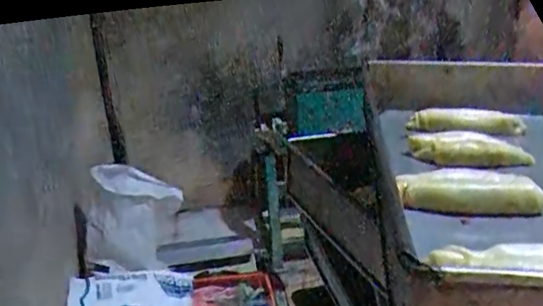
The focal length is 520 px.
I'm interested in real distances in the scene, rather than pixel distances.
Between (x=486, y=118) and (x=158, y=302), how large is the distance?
5.396 ft

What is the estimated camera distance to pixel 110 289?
66.17 inches

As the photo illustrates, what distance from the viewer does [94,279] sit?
64.94 inches

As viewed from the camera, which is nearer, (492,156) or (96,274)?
(492,156)

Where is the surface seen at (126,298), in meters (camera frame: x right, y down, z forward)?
(-0.470, 0.473, 1.702)

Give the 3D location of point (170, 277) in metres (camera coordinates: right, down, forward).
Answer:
(-0.349, 0.433, 1.817)

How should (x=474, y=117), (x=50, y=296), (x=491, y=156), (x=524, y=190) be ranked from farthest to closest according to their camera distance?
(x=50, y=296) → (x=474, y=117) → (x=491, y=156) → (x=524, y=190)

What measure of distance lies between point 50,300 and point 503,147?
1291 mm

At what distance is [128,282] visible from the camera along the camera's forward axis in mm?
1687

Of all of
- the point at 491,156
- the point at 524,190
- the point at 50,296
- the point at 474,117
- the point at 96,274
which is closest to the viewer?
the point at 524,190

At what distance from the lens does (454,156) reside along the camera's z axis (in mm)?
453

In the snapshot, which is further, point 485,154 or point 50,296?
point 50,296

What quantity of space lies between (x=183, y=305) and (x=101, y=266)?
1.187ft

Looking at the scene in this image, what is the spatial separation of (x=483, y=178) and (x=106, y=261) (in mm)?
1475

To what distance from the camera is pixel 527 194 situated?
13.85 inches

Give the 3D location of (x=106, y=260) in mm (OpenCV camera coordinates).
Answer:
(-519, 339, 1650)

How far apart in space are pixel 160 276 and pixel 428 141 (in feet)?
4.94

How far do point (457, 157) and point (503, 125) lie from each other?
0.12m

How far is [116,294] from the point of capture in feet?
5.49

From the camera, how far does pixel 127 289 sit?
169.7 centimetres

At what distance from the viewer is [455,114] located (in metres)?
0.53

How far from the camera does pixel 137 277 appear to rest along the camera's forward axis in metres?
1.73

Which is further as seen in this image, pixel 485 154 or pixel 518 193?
pixel 485 154
